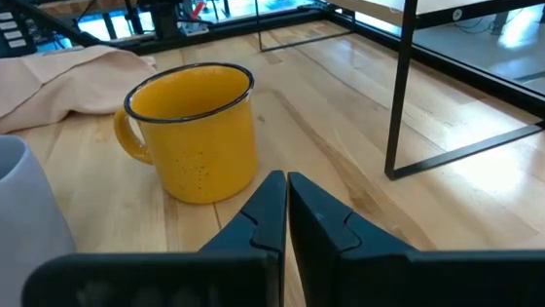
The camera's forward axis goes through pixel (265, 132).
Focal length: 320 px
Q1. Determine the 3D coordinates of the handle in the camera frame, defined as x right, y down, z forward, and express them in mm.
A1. [-123, 13, 298]

